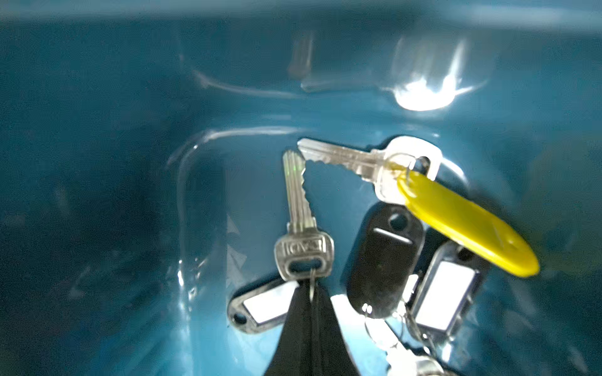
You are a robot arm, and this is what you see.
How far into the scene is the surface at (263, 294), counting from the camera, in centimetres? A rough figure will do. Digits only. 10
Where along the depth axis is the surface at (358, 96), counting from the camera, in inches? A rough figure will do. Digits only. 3
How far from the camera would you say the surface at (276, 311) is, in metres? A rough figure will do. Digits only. 0.10
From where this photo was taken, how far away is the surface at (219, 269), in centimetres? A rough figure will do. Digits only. 10
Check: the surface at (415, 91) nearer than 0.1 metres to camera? yes
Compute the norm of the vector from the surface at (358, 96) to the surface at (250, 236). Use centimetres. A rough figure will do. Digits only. 7
